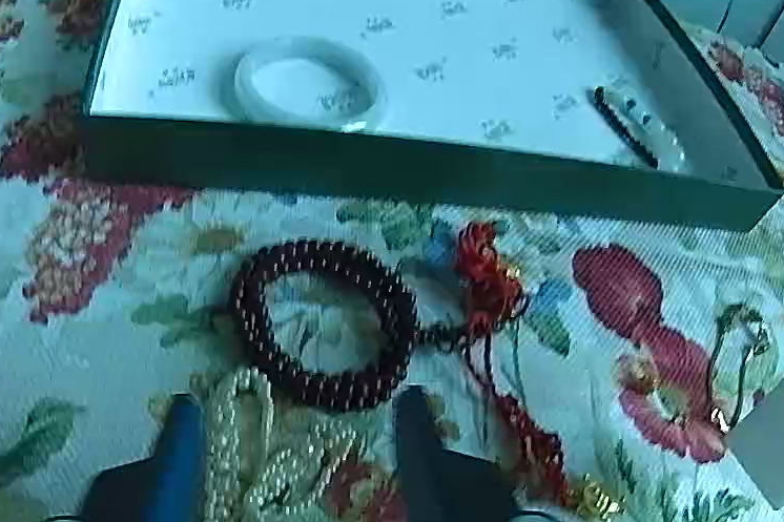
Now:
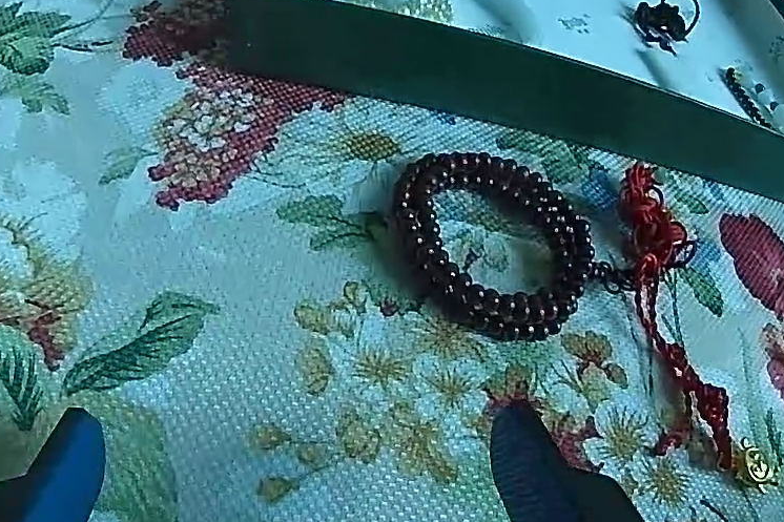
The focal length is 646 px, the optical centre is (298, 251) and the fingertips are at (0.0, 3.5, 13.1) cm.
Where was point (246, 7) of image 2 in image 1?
[91, 131]
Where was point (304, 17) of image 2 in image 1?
[142, 135]
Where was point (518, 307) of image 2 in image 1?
[344, 385]
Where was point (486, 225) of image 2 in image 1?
[321, 302]
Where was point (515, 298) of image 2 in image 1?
[342, 377]
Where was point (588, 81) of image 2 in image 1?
[421, 152]
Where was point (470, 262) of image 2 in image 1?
[304, 342]
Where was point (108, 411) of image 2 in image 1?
[6, 503]
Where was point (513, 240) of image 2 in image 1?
[348, 313]
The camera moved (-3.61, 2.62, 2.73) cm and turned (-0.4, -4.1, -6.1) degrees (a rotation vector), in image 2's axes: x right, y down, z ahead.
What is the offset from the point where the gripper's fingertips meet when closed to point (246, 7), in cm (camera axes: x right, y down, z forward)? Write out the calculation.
Match in image 1: (91, 131)
Lens distortion: small
Corrected for the turn = (91, 131) rotated by (0.4, 4.1, 6.1) degrees = (154, 110)
Shift in y = 110 − 7 = 103 px
Pixels from centre = 110 − 251 = -141 px
Depth = (focal length × move down − pixels from centre × move ahead) / shift = (646 × 2.62 − (-141) × 2.73) / 103 = (1692.52 − (-384.93)) / 103 = 2077.45 / 103 = 20.2 cm
Right of the camera ≈ -1.7 cm
Down from the camera ≈ -8.0 cm
Offset = (right, down, depth) − fingertips = (-1.7, -8.0, 20.2) − (0.0, 3.5, 13.1) = (-1.7, -11.5, 7.1) cm
Between the fingers? no
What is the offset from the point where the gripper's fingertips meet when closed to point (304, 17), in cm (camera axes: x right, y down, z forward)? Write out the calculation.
Match in image 1: (142, 135)
Lens distortion: small
Corrected for the turn = (142, 135) rotated by (0.4, 4.1, 6.1) degrees = (203, 119)
Shift in y = 119 − 17 = 102 px
Pixels from centre = 119 − 251 = -132 px
Depth = (focal length × move down − pixels from centre × move ahead) / shift = (646 × 2.62 − (-132) × 2.73) / 102 = (1692.52 − (-360.36)) / 102 = 2052.88 / 102 = 20.1 cm
Right of the camera ≈ 0.2 cm
Down from the camera ≈ -7.6 cm
Offset = (right, down, depth) − fingertips = (0.2, -7.6, 20.1) − (0.0, 3.5, 13.1) = (0.2, -11.1, 7.0) cm
Between the fingers? no
